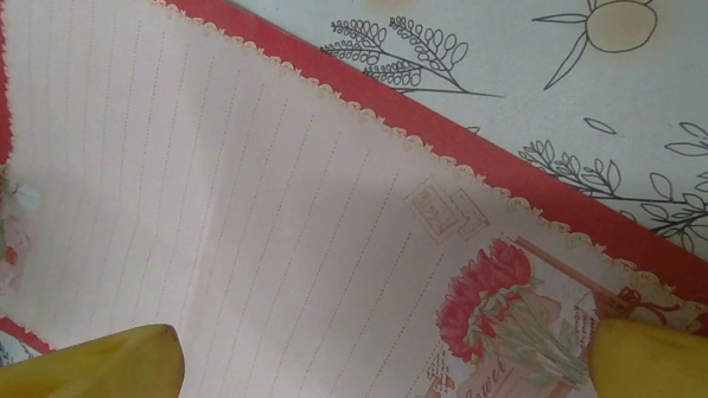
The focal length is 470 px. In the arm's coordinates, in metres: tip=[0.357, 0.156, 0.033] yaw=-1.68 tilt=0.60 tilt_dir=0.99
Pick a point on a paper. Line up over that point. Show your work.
Paper: at (364, 299)
Where the gripper would land: (432, 304)
Gap right in the image ≈ -0.020 m
Gap up in the image ≈ -0.003 m
Image right, in the arm's axes = (cos(yaw), sin(yaw)) = (cos(-1.68), sin(-1.68)) = (-0.109, -0.994)
Image up, in the arm's axes = (-sin(yaw), cos(yaw)) = (0.994, -0.109)
Move = gap right × image right + gap up × image up = -0.020 × (-0.109, -0.994) + (-0.003) × (0.994, -0.109) = (-0.001, 0.020) m
Target = tip + move = (0.357, 0.156) + (-0.001, 0.020) = (0.356, 0.176) m
Length of the move = √((-0.001)² + 0.020²) = 0.02002 m
Already lined up (within 0.02 m)? 0.02002 ≥ 0.02, so no
